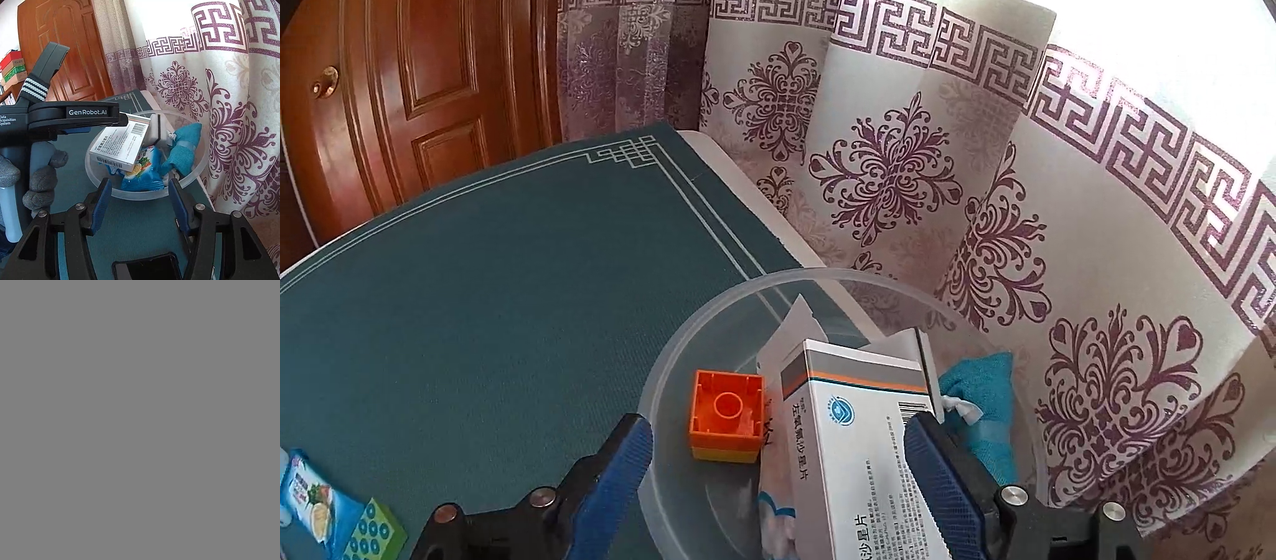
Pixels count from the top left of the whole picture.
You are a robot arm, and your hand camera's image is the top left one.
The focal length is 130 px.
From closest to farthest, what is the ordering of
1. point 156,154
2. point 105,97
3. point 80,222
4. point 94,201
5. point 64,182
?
point 80,222 < point 94,201 < point 156,154 < point 64,182 < point 105,97

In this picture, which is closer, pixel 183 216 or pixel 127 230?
pixel 183 216

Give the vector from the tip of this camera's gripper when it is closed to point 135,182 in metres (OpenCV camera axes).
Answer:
(-0.007, 0.011, 0.031)

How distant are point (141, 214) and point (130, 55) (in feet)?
1.989

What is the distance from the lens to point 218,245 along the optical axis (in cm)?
9.9

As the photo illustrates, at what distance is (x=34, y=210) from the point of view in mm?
87

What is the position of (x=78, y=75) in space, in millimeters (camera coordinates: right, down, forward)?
(-500, -535, 914)

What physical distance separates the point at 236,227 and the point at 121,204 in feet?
0.536

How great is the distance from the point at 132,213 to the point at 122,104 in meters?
0.403

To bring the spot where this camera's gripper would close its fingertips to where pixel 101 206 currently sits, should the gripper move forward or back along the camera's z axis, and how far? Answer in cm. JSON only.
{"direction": "back", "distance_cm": 4.3}

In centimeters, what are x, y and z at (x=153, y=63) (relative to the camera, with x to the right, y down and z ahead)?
(3.7, -20.6, 31.2)

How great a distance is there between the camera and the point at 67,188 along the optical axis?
21.9 cm

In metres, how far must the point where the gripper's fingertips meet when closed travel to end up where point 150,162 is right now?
0.049

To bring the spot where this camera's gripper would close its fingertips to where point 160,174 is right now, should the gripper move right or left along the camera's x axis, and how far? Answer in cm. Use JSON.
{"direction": "right", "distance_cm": 2.7}

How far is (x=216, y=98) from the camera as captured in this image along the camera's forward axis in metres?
0.110

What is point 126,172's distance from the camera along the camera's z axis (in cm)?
17.6

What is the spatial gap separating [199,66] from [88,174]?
250 millimetres

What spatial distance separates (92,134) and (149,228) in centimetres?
29.2

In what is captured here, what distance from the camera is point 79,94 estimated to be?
996 millimetres

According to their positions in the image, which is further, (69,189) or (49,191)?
(69,189)

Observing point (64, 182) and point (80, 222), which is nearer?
point (80, 222)

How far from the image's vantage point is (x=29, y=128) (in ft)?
0.248

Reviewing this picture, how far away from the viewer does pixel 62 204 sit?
0.190 m

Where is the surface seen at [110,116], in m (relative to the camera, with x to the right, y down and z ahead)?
(-0.027, -0.022, 0.119)

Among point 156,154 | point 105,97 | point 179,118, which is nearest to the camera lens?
point 156,154

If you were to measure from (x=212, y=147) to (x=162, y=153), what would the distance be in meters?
0.099

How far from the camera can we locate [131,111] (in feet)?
1.380
